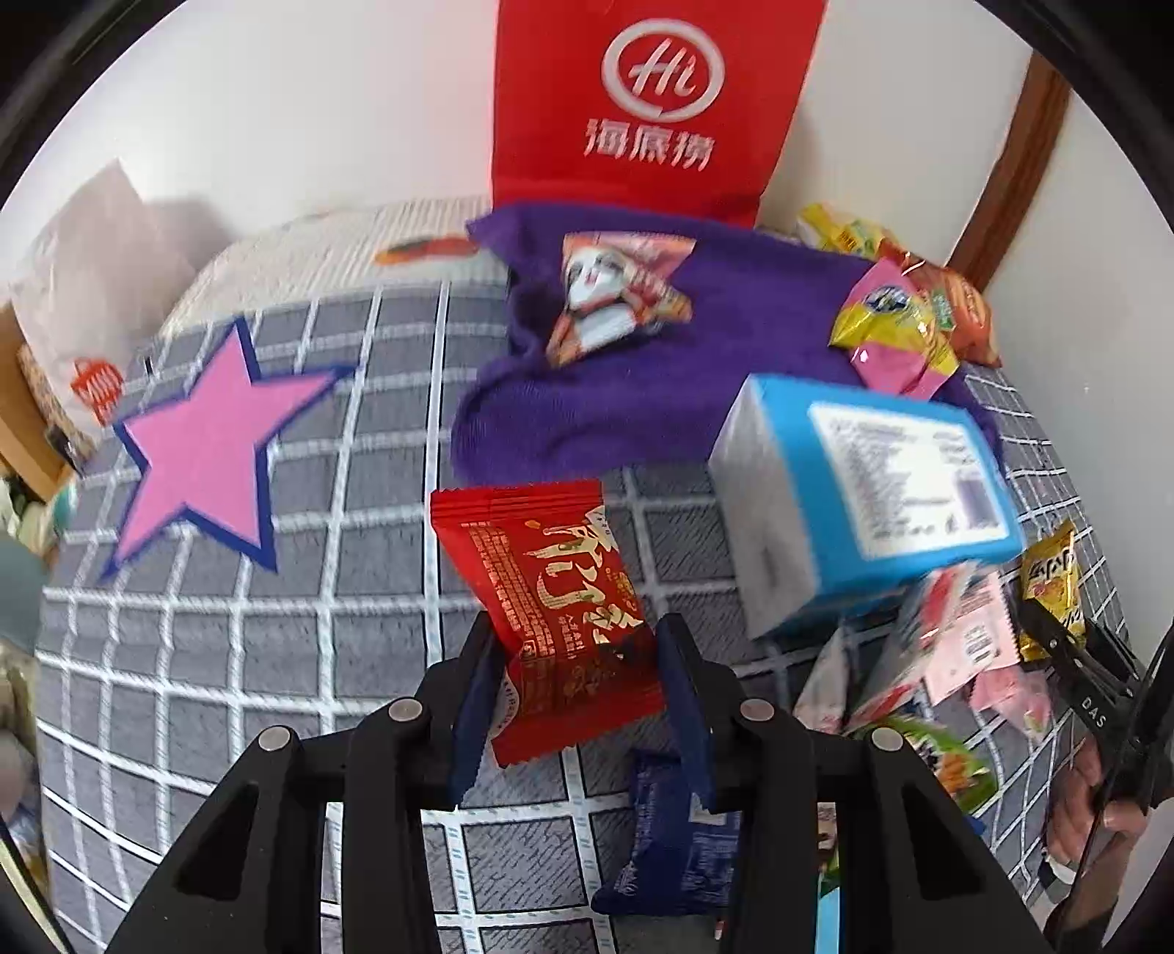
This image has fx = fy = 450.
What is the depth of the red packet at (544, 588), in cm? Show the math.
Real size ~ 7.4 cm
Edges: (517, 487), (586, 739)
Apparent size = sqrt((586 - 517)**2 + (739 - 487)**2) = 261 px
Depth = focal length * real size / apparent size = 450 * 7.4 / 261 = 12.8 cm
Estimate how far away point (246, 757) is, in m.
0.055
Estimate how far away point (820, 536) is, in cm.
12.8
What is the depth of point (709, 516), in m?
0.192
